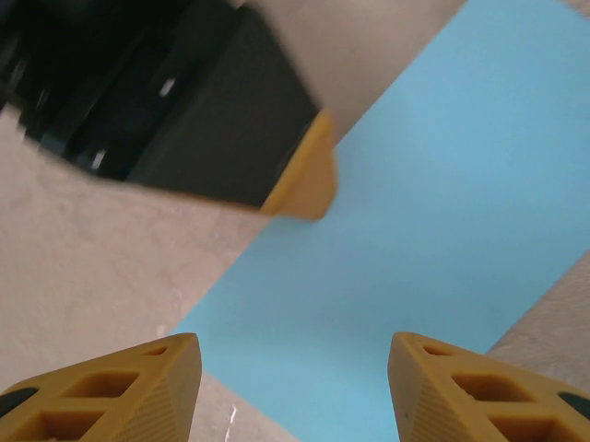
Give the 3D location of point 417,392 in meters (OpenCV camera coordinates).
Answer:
(0.026, 0.036, 0.075)

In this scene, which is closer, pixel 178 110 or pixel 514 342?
pixel 178 110

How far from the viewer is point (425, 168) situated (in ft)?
0.533

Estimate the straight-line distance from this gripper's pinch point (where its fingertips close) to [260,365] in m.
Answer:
0.088

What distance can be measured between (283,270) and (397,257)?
54 mm

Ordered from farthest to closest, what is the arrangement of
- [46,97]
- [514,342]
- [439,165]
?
[439,165], [514,342], [46,97]

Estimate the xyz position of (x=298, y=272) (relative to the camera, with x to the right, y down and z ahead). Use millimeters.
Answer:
(3, 25, 174)

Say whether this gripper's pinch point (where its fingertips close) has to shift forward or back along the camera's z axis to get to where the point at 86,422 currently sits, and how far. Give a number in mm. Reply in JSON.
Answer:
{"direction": "back", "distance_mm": 34}

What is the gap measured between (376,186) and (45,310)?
21.2 cm

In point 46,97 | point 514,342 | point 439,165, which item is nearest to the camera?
point 46,97

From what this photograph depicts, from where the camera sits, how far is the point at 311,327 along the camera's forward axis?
6.59 inches

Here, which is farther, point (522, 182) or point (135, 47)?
point (522, 182)

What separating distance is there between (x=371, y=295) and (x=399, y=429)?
7.6 cm

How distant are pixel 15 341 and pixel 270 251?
180 mm

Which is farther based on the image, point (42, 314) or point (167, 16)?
point (42, 314)

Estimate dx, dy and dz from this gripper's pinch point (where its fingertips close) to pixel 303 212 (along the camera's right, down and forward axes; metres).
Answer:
(0.003, -0.036, 0.029)

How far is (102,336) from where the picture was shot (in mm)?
205

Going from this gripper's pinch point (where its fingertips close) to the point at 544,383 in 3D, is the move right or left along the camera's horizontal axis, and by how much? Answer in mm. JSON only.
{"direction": "right", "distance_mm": 45}

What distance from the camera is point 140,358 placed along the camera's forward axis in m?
0.076

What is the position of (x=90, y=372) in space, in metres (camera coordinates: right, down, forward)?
(-0.040, 0.030, 0.071)

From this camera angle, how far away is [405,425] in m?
0.084

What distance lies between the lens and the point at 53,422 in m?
0.060

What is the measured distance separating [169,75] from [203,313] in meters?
0.127

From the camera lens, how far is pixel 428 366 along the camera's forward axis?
0.237 ft

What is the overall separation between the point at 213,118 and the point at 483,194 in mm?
118

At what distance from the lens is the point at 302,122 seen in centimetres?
10.6

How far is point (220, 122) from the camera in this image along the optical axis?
9.5cm
